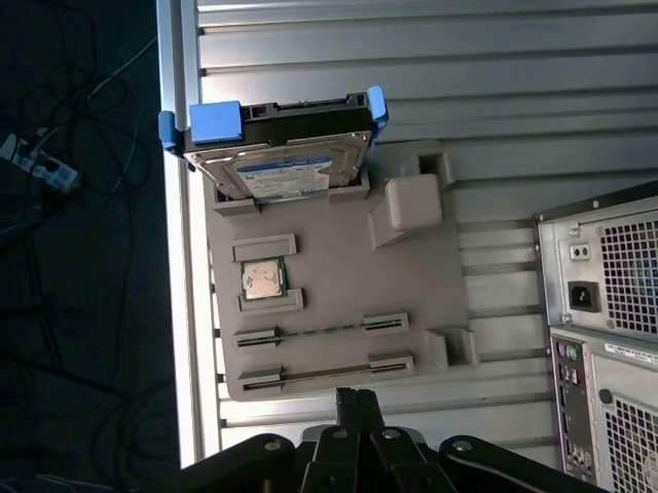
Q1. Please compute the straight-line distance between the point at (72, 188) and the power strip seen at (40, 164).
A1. They're about 10.1 cm apart.

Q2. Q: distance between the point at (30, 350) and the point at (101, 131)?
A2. My estimate is 65.4 cm.

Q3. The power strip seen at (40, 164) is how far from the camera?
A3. The depth is 113.2 cm.

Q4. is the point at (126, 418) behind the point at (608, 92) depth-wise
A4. Yes

